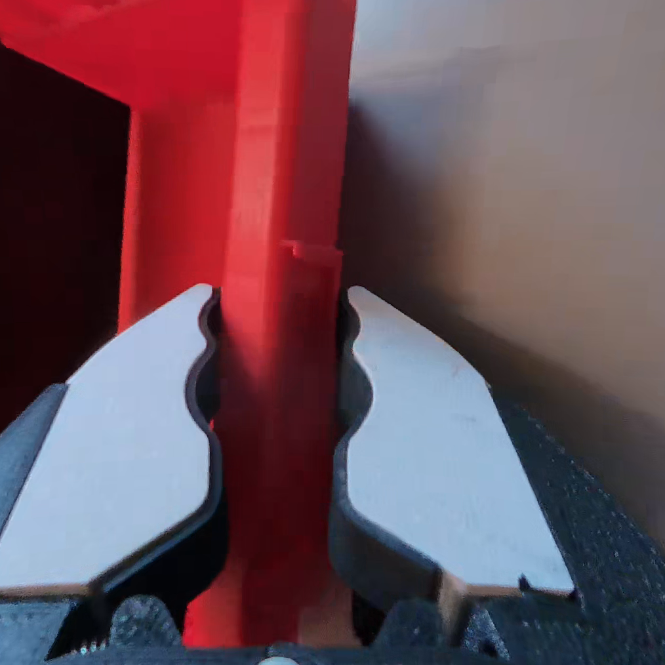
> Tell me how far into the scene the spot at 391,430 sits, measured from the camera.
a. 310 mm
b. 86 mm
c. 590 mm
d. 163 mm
b
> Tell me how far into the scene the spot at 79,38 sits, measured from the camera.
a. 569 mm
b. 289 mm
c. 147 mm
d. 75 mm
c
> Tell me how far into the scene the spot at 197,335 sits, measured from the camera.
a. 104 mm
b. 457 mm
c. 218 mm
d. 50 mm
a
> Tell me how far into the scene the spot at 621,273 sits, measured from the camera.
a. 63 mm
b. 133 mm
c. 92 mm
b
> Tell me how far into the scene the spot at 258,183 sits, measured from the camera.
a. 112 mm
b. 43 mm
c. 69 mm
a
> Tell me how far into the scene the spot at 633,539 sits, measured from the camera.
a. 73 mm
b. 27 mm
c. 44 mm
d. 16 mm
a
